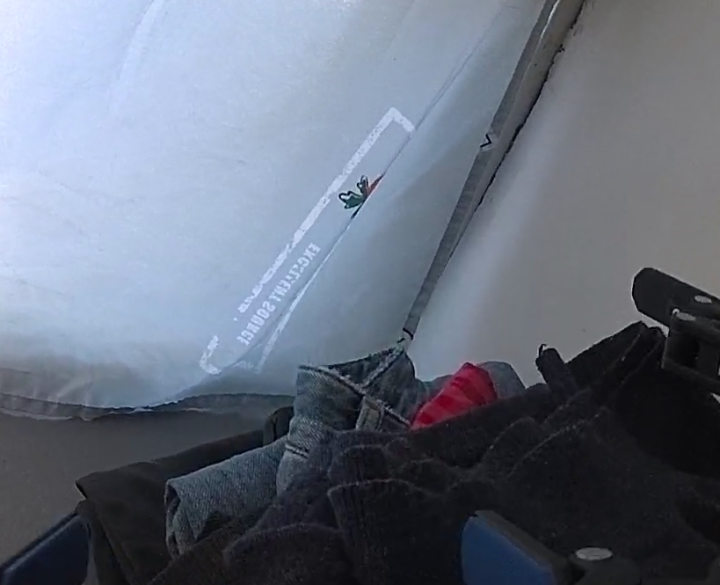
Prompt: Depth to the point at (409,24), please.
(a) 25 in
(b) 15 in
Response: (b)

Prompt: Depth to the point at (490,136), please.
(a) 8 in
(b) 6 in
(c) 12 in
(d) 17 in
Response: (d)

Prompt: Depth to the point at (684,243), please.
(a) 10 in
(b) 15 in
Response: (b)

